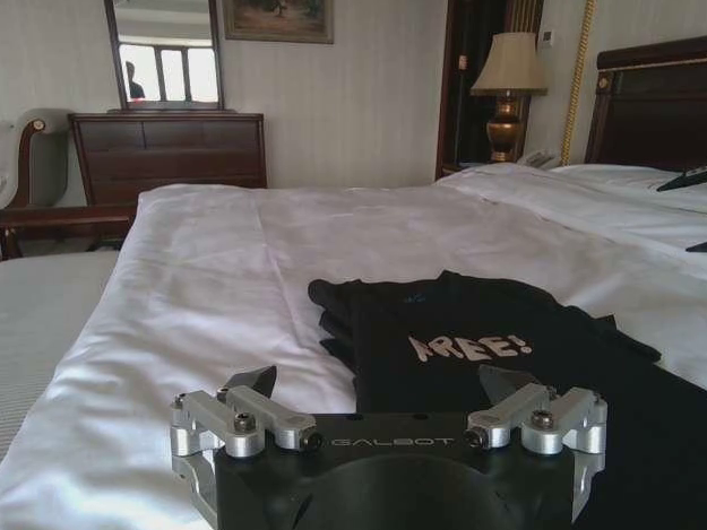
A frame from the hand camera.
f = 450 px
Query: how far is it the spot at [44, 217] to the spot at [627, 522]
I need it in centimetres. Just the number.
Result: 174.2
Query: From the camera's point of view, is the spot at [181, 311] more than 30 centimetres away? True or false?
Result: True.
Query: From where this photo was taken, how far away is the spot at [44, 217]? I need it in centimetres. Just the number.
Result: 149.7
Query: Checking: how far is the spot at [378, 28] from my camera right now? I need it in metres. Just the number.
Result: 3.526
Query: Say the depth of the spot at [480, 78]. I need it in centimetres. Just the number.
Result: 261.8
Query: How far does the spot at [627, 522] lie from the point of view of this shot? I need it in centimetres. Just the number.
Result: 34.8
